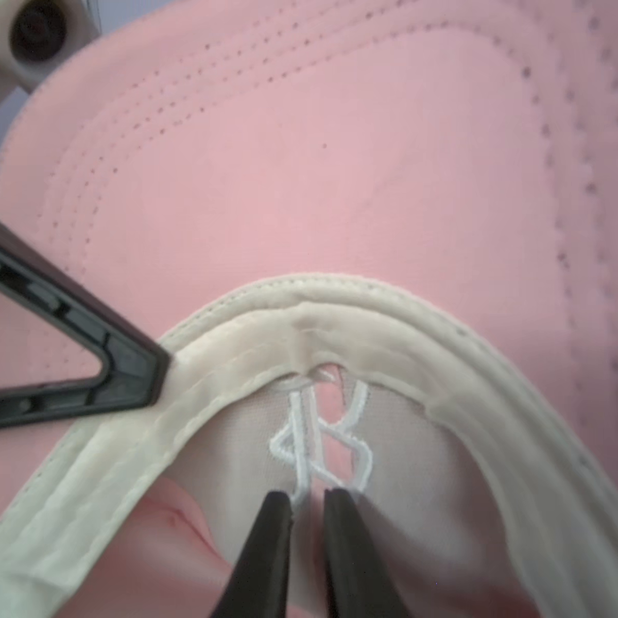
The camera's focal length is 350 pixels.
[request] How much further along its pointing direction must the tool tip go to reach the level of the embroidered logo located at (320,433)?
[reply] 0.2 inches
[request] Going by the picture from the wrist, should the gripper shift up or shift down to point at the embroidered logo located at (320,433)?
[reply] Up
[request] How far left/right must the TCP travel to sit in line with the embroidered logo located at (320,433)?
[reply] 0.3 inches right
